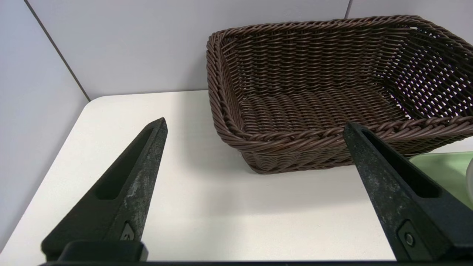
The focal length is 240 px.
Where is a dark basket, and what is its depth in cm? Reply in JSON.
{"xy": [375, 71], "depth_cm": 36.2}
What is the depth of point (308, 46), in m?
0.326
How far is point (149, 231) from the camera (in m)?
0.247
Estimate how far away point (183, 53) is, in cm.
35.5
